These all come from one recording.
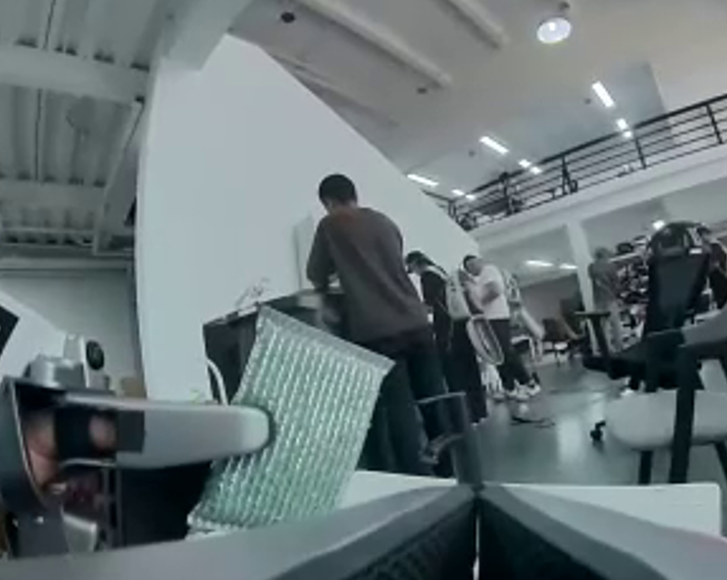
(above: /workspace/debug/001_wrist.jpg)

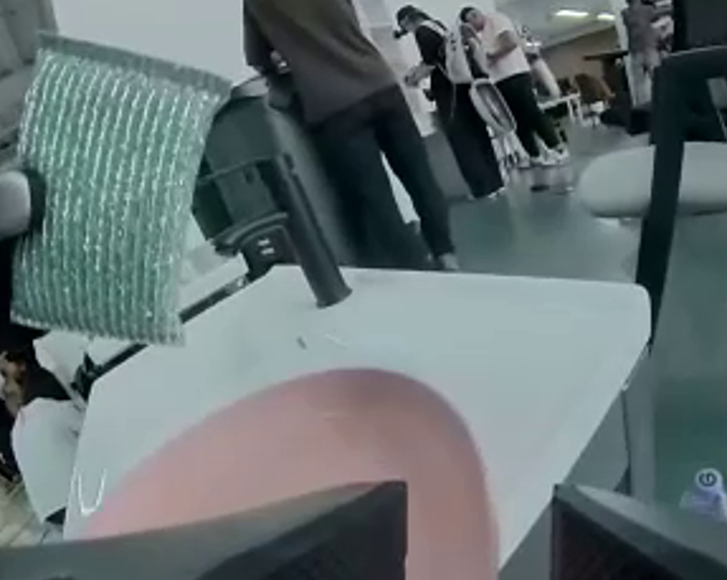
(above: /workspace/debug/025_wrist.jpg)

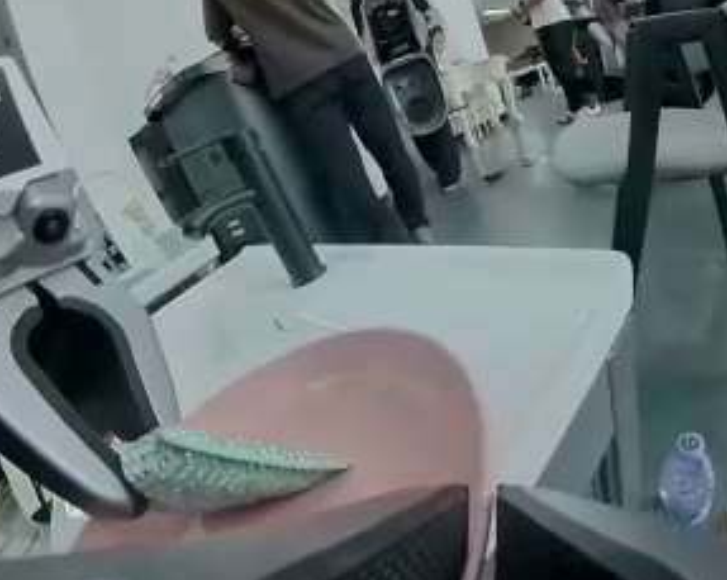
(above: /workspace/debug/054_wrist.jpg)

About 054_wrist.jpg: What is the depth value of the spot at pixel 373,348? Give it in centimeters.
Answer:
20 centimetres
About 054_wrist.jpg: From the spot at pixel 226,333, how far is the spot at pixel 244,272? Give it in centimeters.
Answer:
20 centimetres
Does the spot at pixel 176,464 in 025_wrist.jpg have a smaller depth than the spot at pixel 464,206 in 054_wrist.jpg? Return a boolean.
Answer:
true
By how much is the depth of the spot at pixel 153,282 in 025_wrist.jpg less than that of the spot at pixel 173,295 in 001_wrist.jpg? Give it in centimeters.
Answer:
160 centimetres
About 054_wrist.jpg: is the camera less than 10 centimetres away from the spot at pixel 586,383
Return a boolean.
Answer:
false
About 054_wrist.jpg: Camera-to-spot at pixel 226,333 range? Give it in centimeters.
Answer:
46 centimetres
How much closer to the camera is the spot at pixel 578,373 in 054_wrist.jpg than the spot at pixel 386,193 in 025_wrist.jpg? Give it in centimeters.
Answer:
126 centimetres
